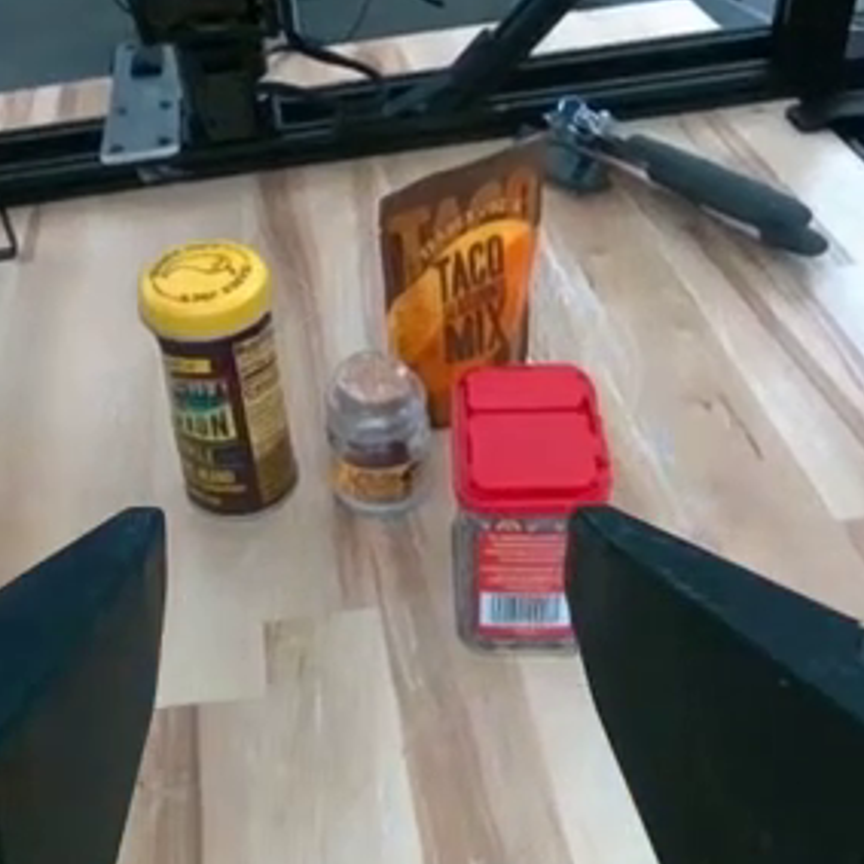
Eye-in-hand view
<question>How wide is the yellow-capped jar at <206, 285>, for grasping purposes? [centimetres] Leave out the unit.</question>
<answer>4.1</answer>
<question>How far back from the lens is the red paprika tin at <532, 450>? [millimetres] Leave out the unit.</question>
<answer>313</answer>
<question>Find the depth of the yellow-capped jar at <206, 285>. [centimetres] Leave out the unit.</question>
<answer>35.5</answer>
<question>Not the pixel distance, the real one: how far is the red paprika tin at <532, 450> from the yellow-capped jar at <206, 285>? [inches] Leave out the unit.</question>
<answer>5.0</answer>
